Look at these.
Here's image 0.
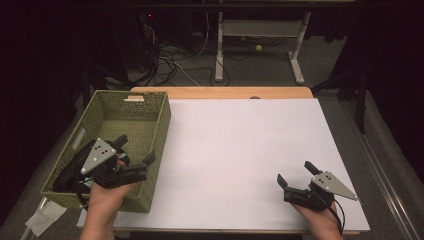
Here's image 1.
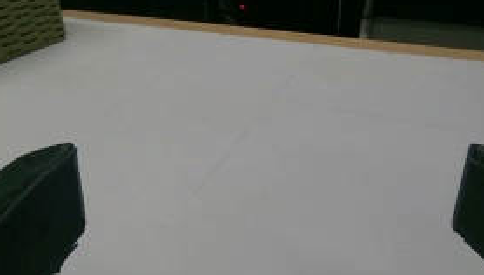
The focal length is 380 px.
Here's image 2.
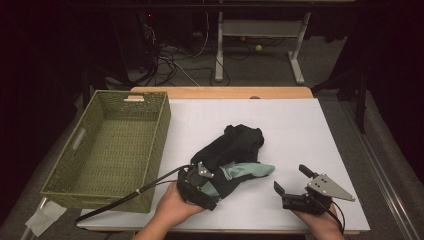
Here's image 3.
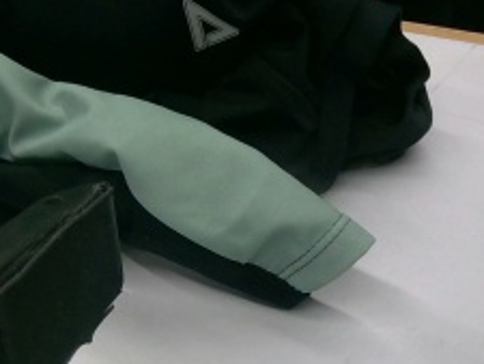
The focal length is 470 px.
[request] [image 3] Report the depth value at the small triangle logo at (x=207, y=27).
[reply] 0.209 metres.
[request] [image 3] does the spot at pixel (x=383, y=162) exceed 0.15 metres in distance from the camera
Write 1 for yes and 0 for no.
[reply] 1
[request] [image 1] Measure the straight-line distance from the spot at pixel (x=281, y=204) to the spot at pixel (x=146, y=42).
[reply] 0.322 metres.
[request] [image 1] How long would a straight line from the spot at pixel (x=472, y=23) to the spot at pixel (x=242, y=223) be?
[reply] 1.600 metres.
